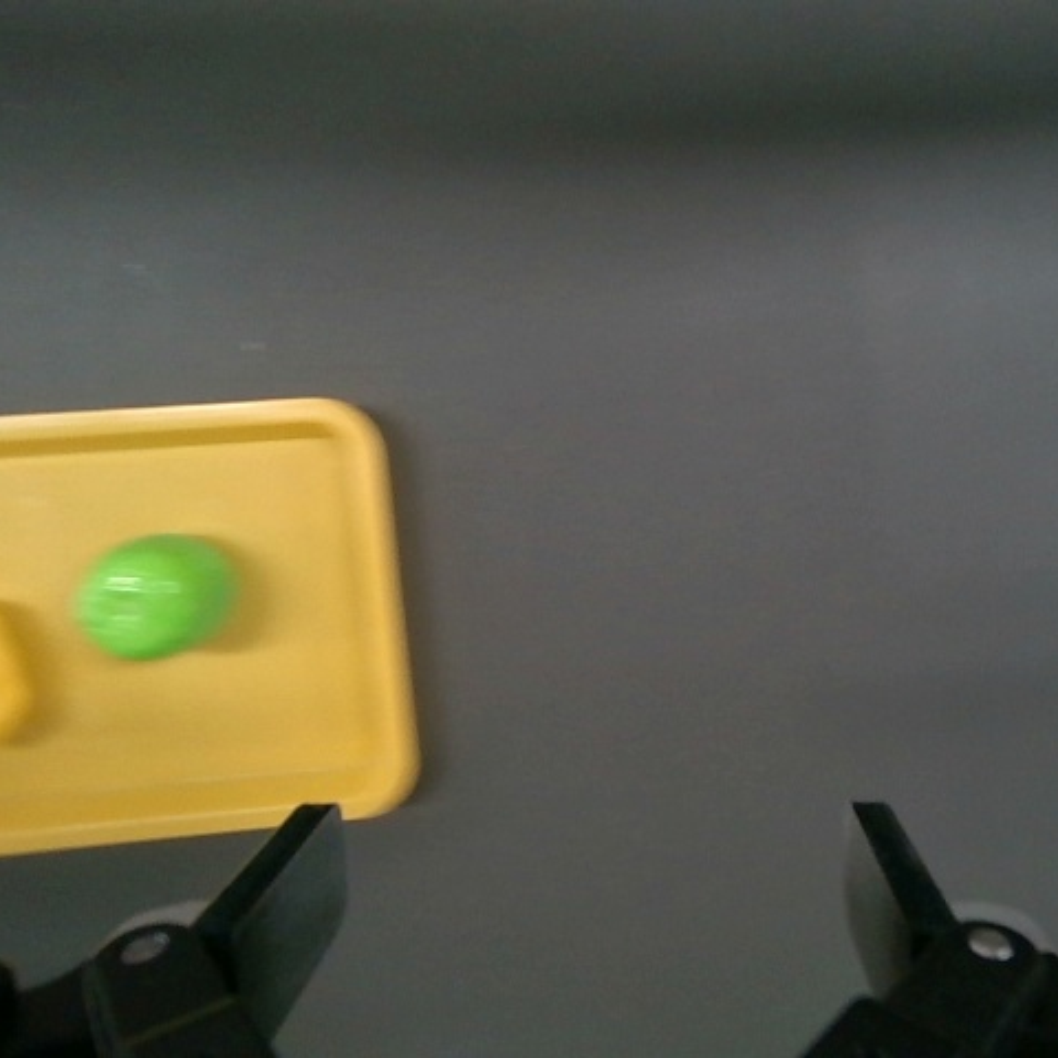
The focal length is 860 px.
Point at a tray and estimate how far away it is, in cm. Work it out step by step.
Position in the image: (283, 715)
Edges: (145, 410), (172, 836)
Apparent size = sqrt((172 - 145)^2 + (836 - 410)^2) = 427 px
True size ≈ 26.1 cm
Depth = focal length * true size / apparent size = 860 * 26.1 / 427 = 52.6 cm
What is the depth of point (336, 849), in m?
0.149
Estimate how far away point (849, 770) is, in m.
0.593
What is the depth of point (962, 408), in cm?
56.9
